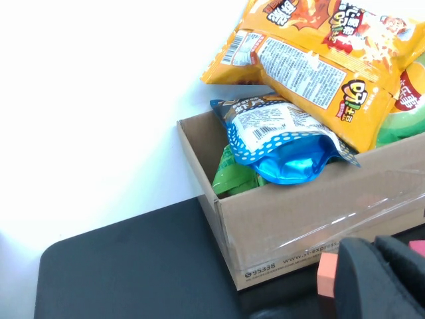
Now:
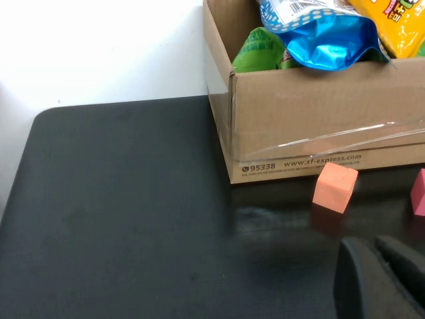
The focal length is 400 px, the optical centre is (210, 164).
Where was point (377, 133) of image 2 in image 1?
[360, 217]
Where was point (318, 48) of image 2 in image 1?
[286, 164]
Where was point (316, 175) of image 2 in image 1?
[315, 264]
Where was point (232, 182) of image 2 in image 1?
[238, 289]
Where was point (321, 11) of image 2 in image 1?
[281, 136]
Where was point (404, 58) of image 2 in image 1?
[365, 152]
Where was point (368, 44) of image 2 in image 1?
[329, 152]
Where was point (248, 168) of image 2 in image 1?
[250, 273]
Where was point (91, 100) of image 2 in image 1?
[89, 227]
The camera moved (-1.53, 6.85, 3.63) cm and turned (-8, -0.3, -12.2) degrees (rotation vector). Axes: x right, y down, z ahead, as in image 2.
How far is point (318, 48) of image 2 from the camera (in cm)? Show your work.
In image 1: (286, 164)
Lens distortion: small
Corrected for the turn = (286, 164) rotated by (8, 0.3, 12.2) degrees = (293, 125)
Parallax in y = 125 - 48 = 77 px
Pixels from centre = 125 - 164 = -39 px
Depth = (focal length · move down - pixels from centre · move ahead) / parallax = (400 · 6.85 - (-39) · 3.63) / 77 = (2740 - (-141.57)) / 77 = 2881.57 / 77 = 37.4 cm
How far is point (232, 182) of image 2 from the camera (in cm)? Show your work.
In image 1: (238, 289)
Lens distortion: small
Corrected for the turn = (238, 289) rotated by (8, 0.3, 12.2) degrees = (219, 233)
Parallax in y = 233 - 182 = 51 px
Pixels from centre = 233 - 164 = 69 px
Depth = (focal length · move down - pixels from centre · move ahead) / parallax = (400 · 6.85 - 69 · 3.63) / 51 = (2740 - 250.47) / 51 = 2489.53 / 51 = 48.8 cm
